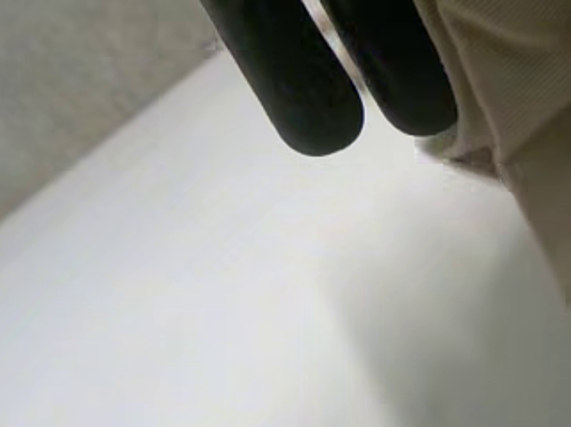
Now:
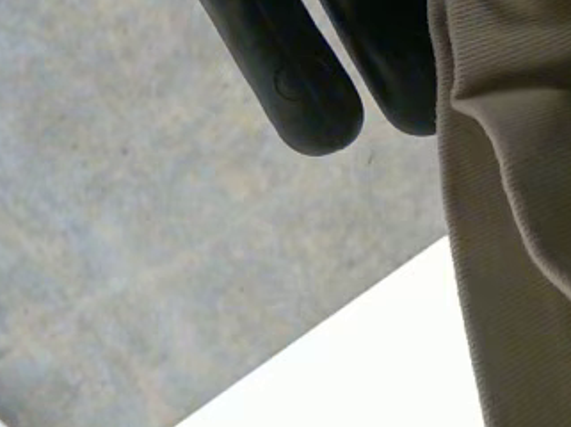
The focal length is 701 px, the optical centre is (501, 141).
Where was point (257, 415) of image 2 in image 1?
[74, 191]
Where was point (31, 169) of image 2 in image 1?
out of view
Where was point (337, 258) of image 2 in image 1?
[146, 50]
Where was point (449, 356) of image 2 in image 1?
[242, 101]
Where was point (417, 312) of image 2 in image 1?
[222, 82]
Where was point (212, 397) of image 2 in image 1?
[36, 193]
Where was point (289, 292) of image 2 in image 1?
[100, 86]
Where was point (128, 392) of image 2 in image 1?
out of view
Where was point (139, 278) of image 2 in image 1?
out of view
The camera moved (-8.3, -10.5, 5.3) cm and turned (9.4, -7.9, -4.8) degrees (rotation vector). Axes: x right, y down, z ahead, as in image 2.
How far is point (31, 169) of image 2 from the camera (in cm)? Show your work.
Match in image 1: out of view, so can't triangulate
Estimated depth ≈ 53.8 cm
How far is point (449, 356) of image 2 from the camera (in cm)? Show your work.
Match in image 1: (242, 101)
Lens distortion: small
Corrected for the turn = (242, 101) rotated by (-9.4, 7.9, 4.8) degrees = (346, 199)
Disparity in y = 199 - 356 = -157 px
Pixels from centre = 199 - 141 = 58 px
Depth = (focal length × move down - pixels from centre × move ahead) / disparity = (701 × (-10.5) - 58 × 5.3) / (-157) = (-7360.5 - 307.4) / (-157) = -7667.9 / (-157) = 48.8 cm
